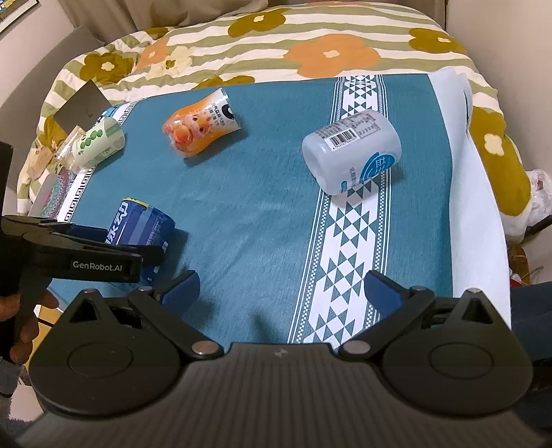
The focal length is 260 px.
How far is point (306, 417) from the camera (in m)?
0.036
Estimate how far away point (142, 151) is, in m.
0.352
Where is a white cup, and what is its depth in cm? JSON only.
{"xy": [352, 152], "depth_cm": 19.8}
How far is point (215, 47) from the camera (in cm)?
86.3
